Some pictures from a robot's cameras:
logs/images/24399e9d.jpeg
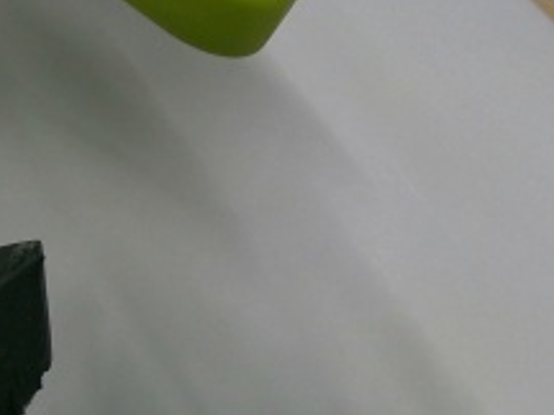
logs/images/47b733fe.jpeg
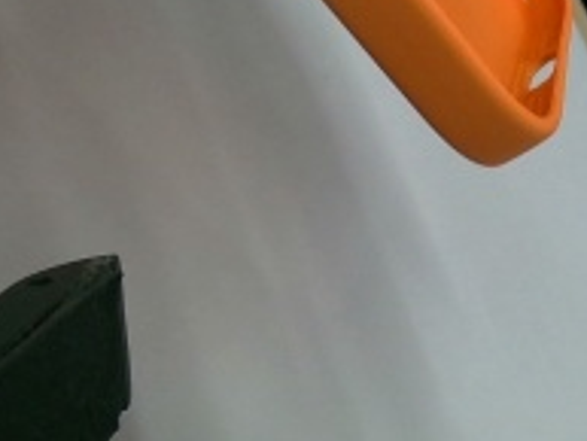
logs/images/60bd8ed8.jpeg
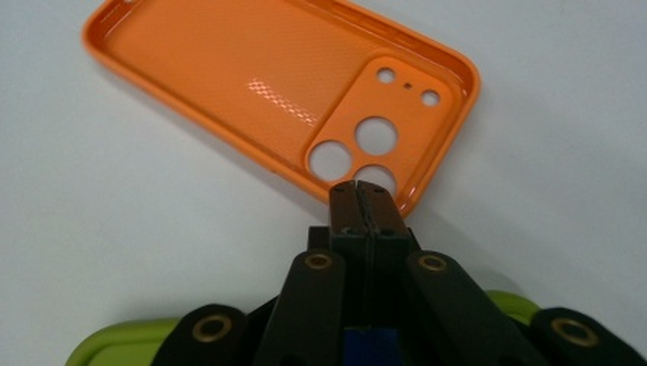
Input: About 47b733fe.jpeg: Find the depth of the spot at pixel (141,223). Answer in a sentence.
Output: Judging by eye, the spot at pixel (141,223) is 16 centimetres from the camera.
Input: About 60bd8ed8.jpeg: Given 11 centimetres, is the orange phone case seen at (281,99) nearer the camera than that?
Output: no
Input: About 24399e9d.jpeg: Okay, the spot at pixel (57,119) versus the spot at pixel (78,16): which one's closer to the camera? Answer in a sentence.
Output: Out of the spot at pixel (57,119) and the spot at pixel (78,16), closest to the camera is the spot at pixel (57,119).
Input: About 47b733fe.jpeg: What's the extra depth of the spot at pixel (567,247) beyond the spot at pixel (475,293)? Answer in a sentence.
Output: Relative to the camera, the spot at pixel (567,247) is deeper than the spot at pixel (475,293) by 6 centimetres.
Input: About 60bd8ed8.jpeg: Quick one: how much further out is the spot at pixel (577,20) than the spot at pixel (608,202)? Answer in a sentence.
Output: Seen from the camera, the spot at pixel (577,20) lies further off than the spot at pixel (608,202) by about 2 centimetres.
